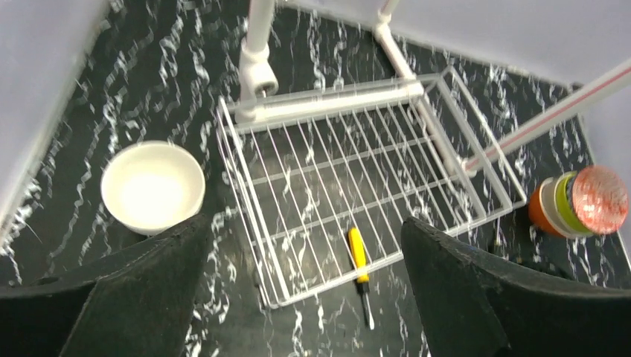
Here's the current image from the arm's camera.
Q1. what's the side-to-side gap from the fingers to the yellow-handled screwdriver
Use centimeters.
A1. Right by 7.5 cm

Q2. What is the forward (approach-axis) distance from the jaw tips to the yellow-handled screwdriver in centimeters?
A2. About 17.0 cm

Q3. Say whether the white bowl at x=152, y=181 is left of the gripper. (yes/no)
A3. Yes

Q4. How far off is the dish rack at x=342, y=160 from the hand's fingertips in centimeters?
A4. About 43.4 cm

Q5. Teleop check — nudging the hand 34 cm forward, would it still be short of the white bowl? (yes/no)
A5. No

